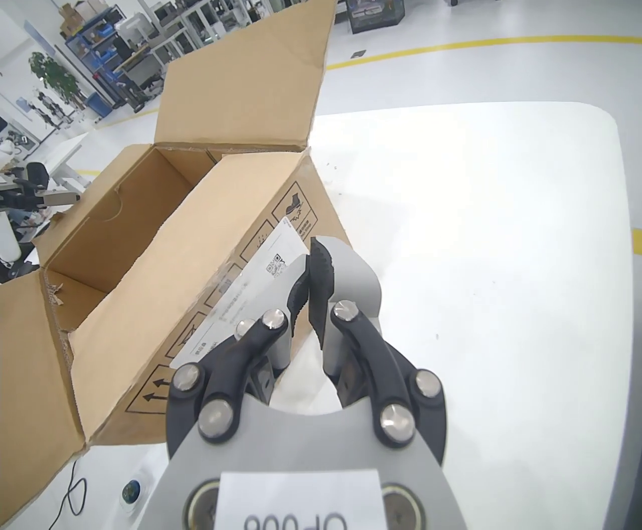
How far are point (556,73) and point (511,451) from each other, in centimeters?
188.5
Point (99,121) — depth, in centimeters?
483.2
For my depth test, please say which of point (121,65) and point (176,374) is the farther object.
point (121,65)
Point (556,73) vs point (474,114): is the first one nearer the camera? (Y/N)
N
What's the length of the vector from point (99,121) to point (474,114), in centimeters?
709.3
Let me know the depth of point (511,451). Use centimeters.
16.3
